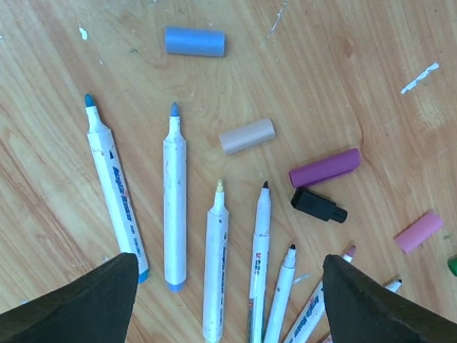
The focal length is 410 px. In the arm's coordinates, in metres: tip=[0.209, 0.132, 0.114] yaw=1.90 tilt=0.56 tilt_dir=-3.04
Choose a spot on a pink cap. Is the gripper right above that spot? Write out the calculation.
Pink cap: pixel (420, 231)
Spot straight below the gripper: (210, 190)
Offset right in the picture ~ 0.133 m
Offset up in the picture ~ -0.029 m
Picture right, in the arm's axes = (cos(yaw), sin(yaw)) = (cos(1.90), sin(1.90)) = (-0.323, 0.946)
Picture up, in the arm's axes = (-sin(yaw), cos(yaw)) = (-0.946, -0.323)
Move = offset right * picture right + offset up * picture up = 0.133 * (-0.323, 0.946) + (-0.029) * (-0.946, -0.323) = (-0.016, 0.135) m
Goal = tip + move = (0.209, 0.132) + (-0.016, 0.135) = (0.193, 0.267) m
Length of the move = sqrt((-0.016)**2 + 0.135**2) = 0.136 m
Lined up (within 0.02 m)? 0.136 >= 0.02, so no
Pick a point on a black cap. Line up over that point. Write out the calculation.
Black cap: pixel (307, 201)
Spot straight below the gripper: (210, 190)
Offset right in the picture ~ 0.055 m
Offset up in the picture ~ -0.005 m
Picture right, in the arm's axes = (cos(yaw), sin(yaw)) = (cos(1.90), sin(1.90)) = (-0.323, 0.946)
Picture up, in the arm's axes = (-sin(yaw), cos(yaw)) = (-0.946, -0.323)
Move = offset right * picture right + offset up * picture up = 0.055 * (-0.323, 0.946) + (-0.005) * (-0.946, -0.323) = (-0.013, 0.054) m
Goal = tip + move = (0.209, 0.132) + (-0.013, 0.054) = (0.196, 0.186) m
Length of the move = sqrt((-0.013)**2 + 0.054**2) = 0.056 m
Lined up already (within 0.02 m)? 0.056 >= 0.02, so no
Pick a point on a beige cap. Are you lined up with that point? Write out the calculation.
Beige cap: pixel (253, 134)
Spot straight below the gripper: (210, 190)
Offset right in the picture ~ 0.023 m
Offset up in the picture ~ 0.034 m
Picture right, in the arm's axes = (cos(yaw), sin(yaw)) = (cos(1.90), sin(1.90)) = (-0.323, 0.946)
Picture up, in the arm's axes = (-sin(yaw), cos(yaw)) = (-0.946, -0.323)
Move = offset right * picture right + offset up * picture up = 0.023 * (-0.323, 0.946) + 0.034 * (-0.946, -0.323) = (-0.040, 0.011) m
Goal = tip + move = (0.209, 0.132) + (-0.040, 0.011) = (0.169, 0.143) m
Length of the move = sqrt((-0.040)**2 + 0.011**2) = 0.041 m
Lined up (within 0.02 m)? 0.041 >= 0.02, so no
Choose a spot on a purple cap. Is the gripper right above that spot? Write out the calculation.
Purple cap: pixel (340, 164)
Spot straight below the gripper: (210, 190)
Offset right in the picture ~ 0.074 m
Offset up in the picture ~ 0.017 m
Picture right, in the arm's axes = (cos(yaw), sin(yaw)) = (cos(1.90), sin(1.90)) = (-0.323, 0.946)
Picture up, in the arm's axes = (-sin(yaw), cos(yaw)) = (-0.946, -0.323)
Move = offset right * picture right + offset up * picture up = 0.074 * (-0.323, 0.946) + 0.017 * (-0.946, -0.323) = (-0.040, 0.065) m
Goal = tip + move = (0.209, 0.132) + (-0.040, 0.065) = (0.169, 0.197) m
Length of the move = sqrt((-0.040)**2 + 0.065**2) = 0.076 m
Lined up (within 0.02 m)? 0.076 >= 0.02, so no
